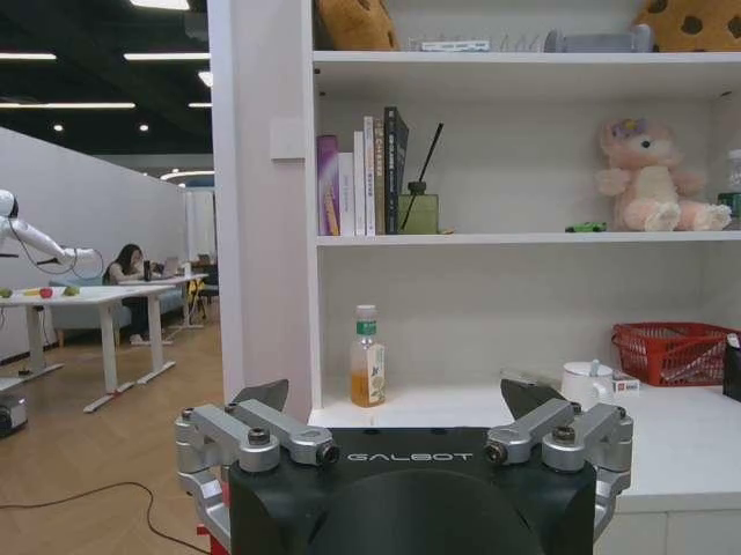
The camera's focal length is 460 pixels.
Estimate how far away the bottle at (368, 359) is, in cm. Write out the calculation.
Actual size ≈ 20.0 cm
Opposite edges: (368, 305), (368, 406)
Size in the image = 406 − 305 = 101 px
Distance = focal length × actual size ÷ size in the image = 460 × 20.0 ÷ 101 = 91.1 cm
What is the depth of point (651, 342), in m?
0.991
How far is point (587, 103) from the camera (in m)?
1.100
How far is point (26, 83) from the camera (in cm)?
558.4
